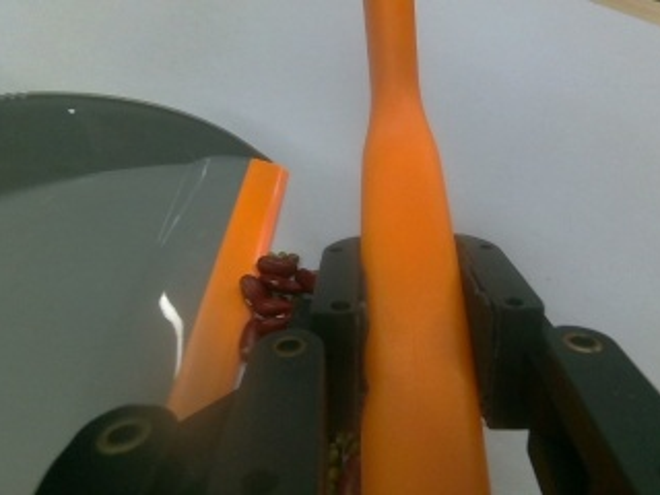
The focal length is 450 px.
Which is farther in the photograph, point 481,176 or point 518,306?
point 481,176

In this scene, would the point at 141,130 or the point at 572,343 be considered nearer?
the point at 572,343

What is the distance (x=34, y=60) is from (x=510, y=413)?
29.2 cm

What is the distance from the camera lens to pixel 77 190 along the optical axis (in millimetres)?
195

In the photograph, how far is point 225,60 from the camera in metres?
0.26

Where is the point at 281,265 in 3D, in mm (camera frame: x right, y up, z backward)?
(-17, -6, -164)

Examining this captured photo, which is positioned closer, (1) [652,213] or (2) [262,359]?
(2) [262,359]

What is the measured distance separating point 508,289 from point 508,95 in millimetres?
202

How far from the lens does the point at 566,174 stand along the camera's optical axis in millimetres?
209

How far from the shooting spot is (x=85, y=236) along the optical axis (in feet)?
0.60

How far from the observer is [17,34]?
269 mm

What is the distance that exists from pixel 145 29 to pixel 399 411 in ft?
0.92

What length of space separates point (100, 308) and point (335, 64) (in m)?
0.18

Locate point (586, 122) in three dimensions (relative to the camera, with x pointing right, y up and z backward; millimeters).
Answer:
(140, 68, -233)

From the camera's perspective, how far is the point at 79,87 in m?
0.24

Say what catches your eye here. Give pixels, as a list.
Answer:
- smooth orange brush handle [405,207]

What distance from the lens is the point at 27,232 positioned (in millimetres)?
185

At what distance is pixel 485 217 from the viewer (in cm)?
19.2
